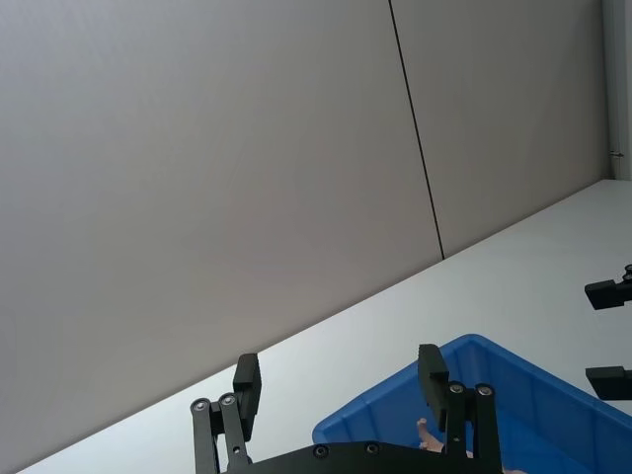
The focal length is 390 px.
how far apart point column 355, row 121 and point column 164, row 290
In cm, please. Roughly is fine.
35
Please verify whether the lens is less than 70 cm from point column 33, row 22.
yep
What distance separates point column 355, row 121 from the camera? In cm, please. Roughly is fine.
57
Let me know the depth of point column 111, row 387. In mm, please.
500
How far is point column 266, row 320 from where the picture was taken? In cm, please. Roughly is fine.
57
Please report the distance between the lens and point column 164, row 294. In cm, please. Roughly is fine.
51
